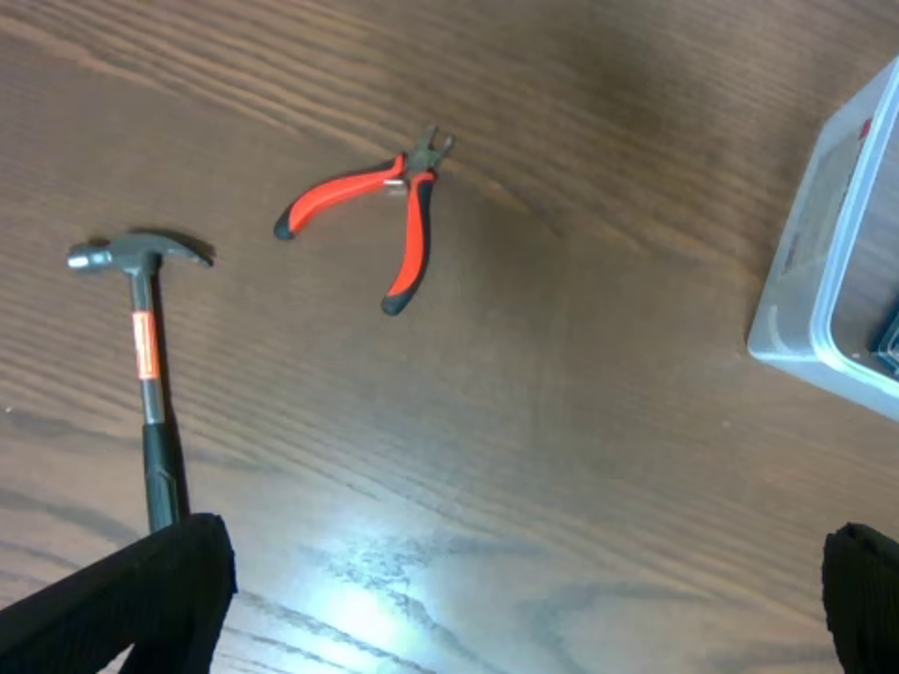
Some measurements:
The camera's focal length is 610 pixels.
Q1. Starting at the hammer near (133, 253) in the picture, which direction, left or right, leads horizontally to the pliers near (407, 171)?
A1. right

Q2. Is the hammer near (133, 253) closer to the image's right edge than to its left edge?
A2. no

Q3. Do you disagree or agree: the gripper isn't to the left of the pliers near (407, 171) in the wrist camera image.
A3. agree

